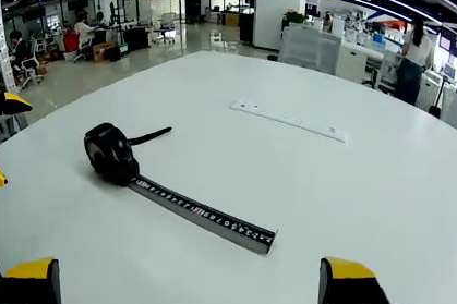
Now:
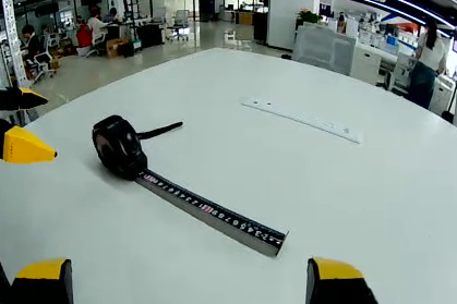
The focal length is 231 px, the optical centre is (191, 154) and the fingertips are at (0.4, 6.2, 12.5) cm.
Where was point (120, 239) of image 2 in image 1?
[114, 243]
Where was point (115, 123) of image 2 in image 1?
[106, 131]
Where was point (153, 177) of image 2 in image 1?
[145, 182]
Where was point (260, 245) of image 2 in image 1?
[251, 244]
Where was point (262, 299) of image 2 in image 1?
[255, 296]
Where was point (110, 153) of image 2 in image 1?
[102, 160]
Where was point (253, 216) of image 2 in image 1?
[243, 216]
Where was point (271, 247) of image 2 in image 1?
[262, 246]
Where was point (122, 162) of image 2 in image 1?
[114, 169]
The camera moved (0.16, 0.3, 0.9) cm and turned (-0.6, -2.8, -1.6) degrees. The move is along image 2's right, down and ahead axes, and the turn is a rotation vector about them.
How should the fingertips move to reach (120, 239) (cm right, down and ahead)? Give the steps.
In image 1: (114, 243)
Lens distortion: too large to triangulate
Depth: about 25.4 cm
Right of the camera: about -8.5 cm
Down from the camera: about 10.1 cm
From the fingertips = (right, down, depth) - fingertips = (-8.5, 10.1, 25.4) - (0.4, 6.2, 12.5) = (-8.9, 3.9, 12.9) cm
Between the fingers? no
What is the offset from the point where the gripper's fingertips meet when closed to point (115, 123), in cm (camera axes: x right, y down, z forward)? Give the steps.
In image 1: (106, 131)
Lens distortion: small
Corrected for the turn = (106, 131) rotated by (0.6, 2.8, 1.6) degrees = (119, 127)
Parallax in x = 119 - 115 = 4 px, too small to triangulate
Depth: about 31.3 cm
Right of the camera: about -10.8 cm
Down from the camera: about -4.4 cm
From the fingertips = (right, down, depth) - fingertips = (-10.8, -4.4, 31.3) - (0.4, 6.2, 12.5) = (-11.2, -10.6, 18.8) cm
Between the fingers? no
